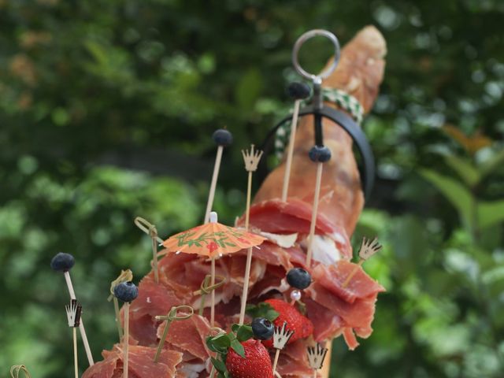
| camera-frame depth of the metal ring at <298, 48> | 111.2 cm. |
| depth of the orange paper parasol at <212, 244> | 81.0 cm. |
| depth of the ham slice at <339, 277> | 91.9 cm. |
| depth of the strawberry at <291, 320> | 86.4 cm. |
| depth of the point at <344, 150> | 109.3 cm. |
